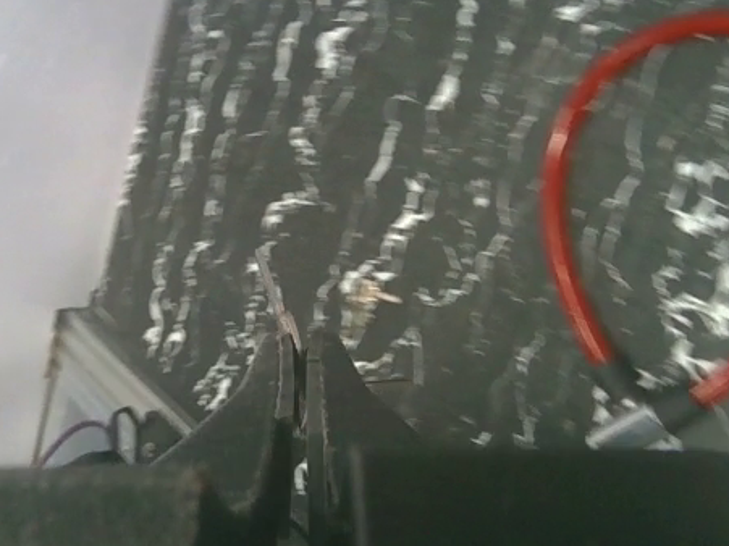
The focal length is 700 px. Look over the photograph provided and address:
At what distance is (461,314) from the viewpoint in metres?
0.494

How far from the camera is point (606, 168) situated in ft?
1.416

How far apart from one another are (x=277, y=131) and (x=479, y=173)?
211 mm

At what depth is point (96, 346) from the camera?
81.3 centimetres

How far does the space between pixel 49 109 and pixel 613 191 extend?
0.605m

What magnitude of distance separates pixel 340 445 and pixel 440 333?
42.6cm

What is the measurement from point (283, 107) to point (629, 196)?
0.312m

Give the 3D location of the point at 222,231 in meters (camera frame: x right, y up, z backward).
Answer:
(-0.137, 0.040, -0.664)

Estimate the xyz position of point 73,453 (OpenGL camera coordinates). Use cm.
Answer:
(-36.1, -22.3, -84.6)

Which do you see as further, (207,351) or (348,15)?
(207,351)

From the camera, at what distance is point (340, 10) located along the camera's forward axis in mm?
570

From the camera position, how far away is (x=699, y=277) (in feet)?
1.308

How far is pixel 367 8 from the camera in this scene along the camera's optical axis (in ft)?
1.811

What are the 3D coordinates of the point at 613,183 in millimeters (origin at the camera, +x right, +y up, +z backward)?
(148, 54, -430)

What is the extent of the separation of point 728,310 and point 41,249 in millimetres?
716

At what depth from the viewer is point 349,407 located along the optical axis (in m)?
0.099

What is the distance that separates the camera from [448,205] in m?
0.503

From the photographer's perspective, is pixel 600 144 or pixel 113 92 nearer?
pixel 600 144

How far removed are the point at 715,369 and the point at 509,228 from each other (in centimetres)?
14.7

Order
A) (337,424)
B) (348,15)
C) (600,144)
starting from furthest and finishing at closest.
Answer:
(348,15)
(600,144)
(337,424)

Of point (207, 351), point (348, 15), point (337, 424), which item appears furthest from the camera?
point (207, 351)

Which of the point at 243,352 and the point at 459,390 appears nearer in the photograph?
the point at 459,390

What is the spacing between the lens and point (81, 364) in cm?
83.5
